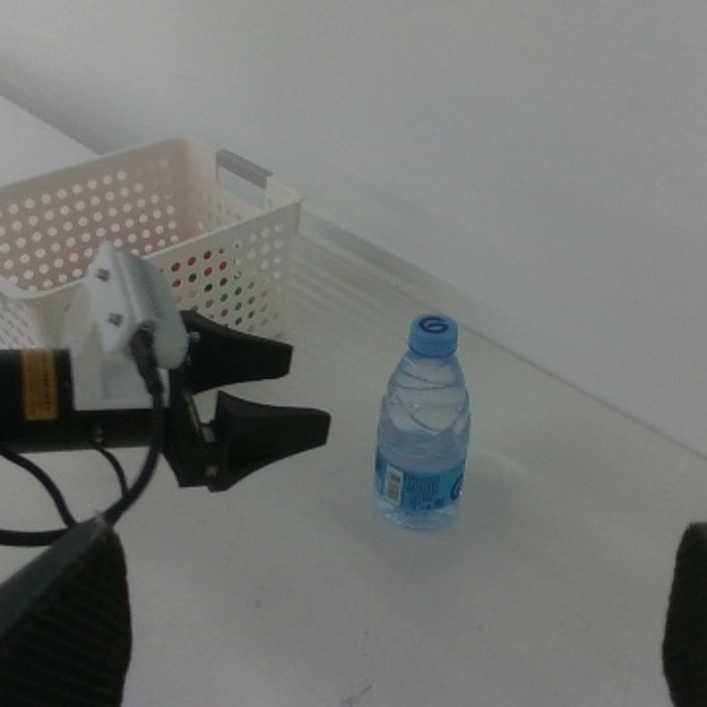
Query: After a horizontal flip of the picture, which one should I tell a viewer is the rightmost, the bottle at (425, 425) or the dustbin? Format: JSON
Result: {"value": "the dustbin"}
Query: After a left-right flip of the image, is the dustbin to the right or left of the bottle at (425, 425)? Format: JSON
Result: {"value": "right"}
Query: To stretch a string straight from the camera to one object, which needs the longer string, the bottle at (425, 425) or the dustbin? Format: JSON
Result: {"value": "the dustbin"}
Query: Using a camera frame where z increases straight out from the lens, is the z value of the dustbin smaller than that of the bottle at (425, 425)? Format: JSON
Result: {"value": "no"}
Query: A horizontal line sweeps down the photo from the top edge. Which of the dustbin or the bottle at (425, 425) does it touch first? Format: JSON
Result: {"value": "the dustbin"}
